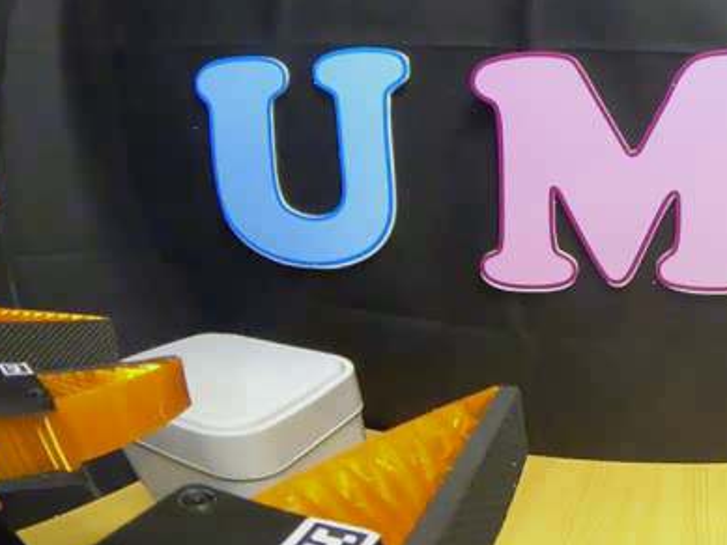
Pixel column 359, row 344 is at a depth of 32.7 inches.
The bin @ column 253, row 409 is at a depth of 18.1 inches.
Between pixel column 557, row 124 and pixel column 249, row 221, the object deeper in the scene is pixel column 249, row 221.
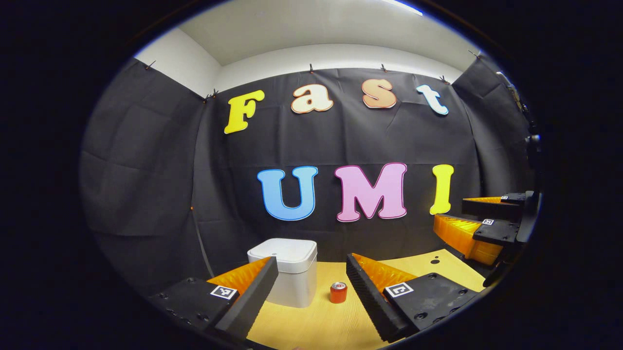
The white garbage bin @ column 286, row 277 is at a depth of 15.5 inches.
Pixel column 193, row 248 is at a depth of 27.8 inches.
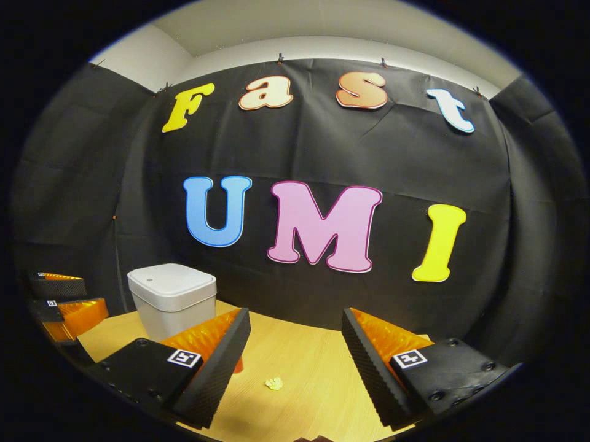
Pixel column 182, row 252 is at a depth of 30.7 inches.
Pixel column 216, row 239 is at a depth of 27.9 inches.
